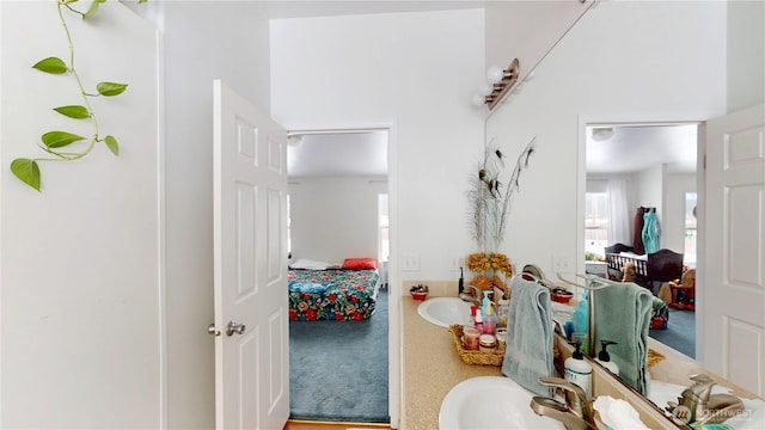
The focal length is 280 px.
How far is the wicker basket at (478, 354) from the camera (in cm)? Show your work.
Edges: (449, 331), (504, 353)
True size ~ 21.6 cm
Size in pixels = sqrt((504 - 449)**2 + (353 - 331)**2) = 59 px
Depth = focal length * true size / size in pixels = 280 * 21.6 / 59 = 102.5 cm
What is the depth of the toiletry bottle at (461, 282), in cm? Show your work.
Edges: (461, 266), (461, 294)
True size ~ 17.4 cm
Size in pixels = 294 - 266 = 28 px
Depth = focal length * true size / size in pixels = 280 * 17.4 / 28 = 174.0 cm
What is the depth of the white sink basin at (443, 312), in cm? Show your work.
Edges: (417, 312), (469, 312)
True size ~ 31.5 cm
Size in pixels = 469 - 417 = 52 px
Depth = focal length * true size / size in pixels = 280 * 31.5 / 52 = 169.6 cm
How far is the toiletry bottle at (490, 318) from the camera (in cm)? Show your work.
Edges: (489, 305), (489, 334)
True size ~ 12.1 cm
Size in pixels = 334 - 305 = 29 px
Depth = focal length * true size / size in pixels = 280 * 12.1 / 29 = 116.8 cm
